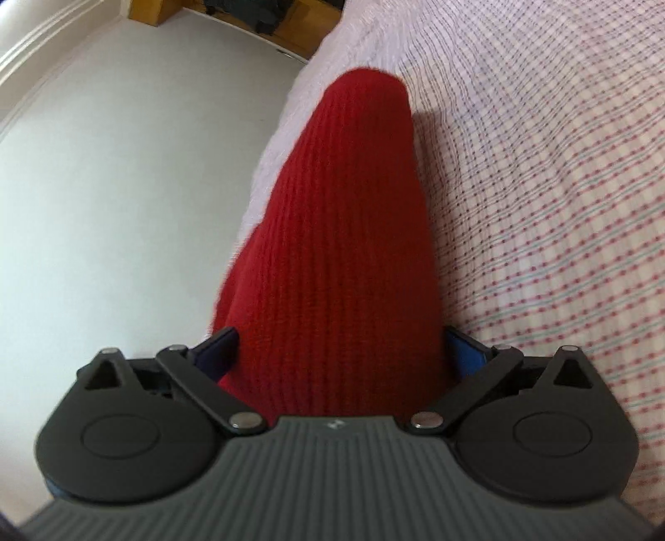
> How far does the camera sit from pixel 291,24, in m? Reply in plain English.
The estimated depth of pixel 291,24 from the camera is 2.28 m.
> Of pixel 227,248 and pixel 319,37, which is a longer way from the camera? Reply in plain English.
Of pixel 227,248 and pixel 319,37, the one sitting further away is pixel 319,37.
> Check the photo: how much farther is pixel 238,10 than pixel 99,155, in m? Reply in plain English.
The distance from the camera to pixel 238,10 exceeds that to pixel 99,155 by 0.52 m.
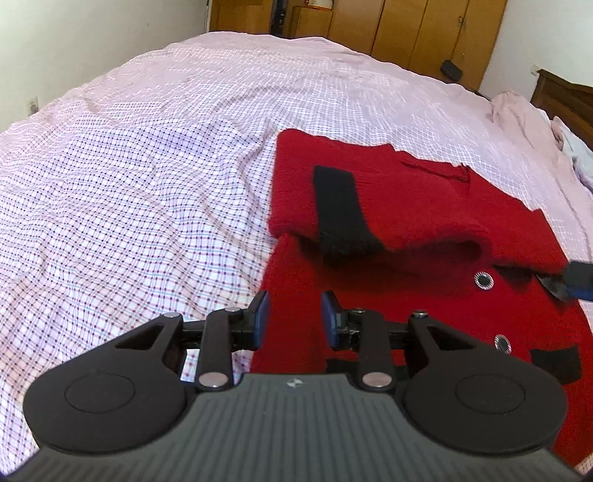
> How far does the camera sit from pixel 481,319, in m? Reply in plain English.
The estimated depth of pixel 481,319 from the camera is 0.19 m.
> Of pixel 255,466 and pixel 73,189, which is a longer way from the camera? Reply in plain English.
Of pixel 255,466 and pixel 73,189, the one sitting further away is pixel 73,189.
